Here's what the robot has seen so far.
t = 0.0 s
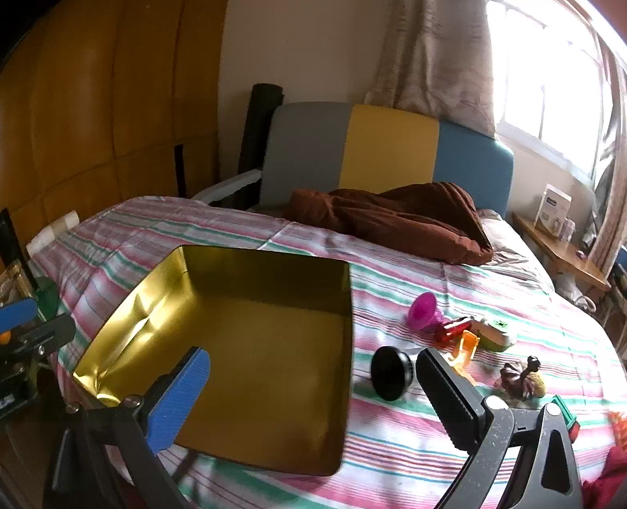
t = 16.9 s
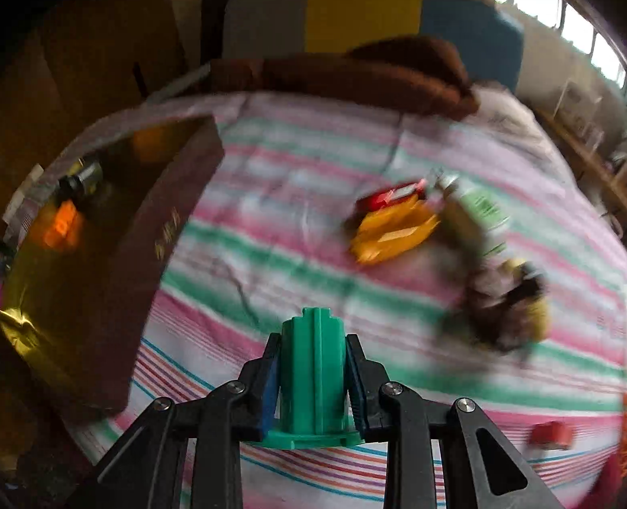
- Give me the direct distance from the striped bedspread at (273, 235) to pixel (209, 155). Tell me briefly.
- Estimated: 11.6 cm.
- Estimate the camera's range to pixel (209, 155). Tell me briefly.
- Around 21.9 cm.
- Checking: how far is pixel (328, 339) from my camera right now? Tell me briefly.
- 9.8 cm.
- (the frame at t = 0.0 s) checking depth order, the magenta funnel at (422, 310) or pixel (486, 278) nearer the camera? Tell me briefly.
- The magenta funnel at (422, 310) is in front.
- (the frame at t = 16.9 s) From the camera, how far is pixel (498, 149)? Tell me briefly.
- Roughly 29.0 cm from the viewpoint.
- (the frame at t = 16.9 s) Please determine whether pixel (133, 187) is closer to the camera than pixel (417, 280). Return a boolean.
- False
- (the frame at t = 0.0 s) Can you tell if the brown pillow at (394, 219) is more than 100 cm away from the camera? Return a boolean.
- False
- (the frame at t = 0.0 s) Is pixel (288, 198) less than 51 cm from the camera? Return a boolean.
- False
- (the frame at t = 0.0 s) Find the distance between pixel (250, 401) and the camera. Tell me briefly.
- About 21.4 cm from the camera.
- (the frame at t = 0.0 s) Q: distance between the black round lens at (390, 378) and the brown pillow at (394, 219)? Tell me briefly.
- 36.2 cm
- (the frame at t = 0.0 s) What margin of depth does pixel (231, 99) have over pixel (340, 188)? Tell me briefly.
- Looks like 25.0 cm.
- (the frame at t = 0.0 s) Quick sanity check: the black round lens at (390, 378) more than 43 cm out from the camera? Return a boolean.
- False
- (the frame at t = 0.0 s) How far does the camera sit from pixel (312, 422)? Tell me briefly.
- About 19.9 cm.
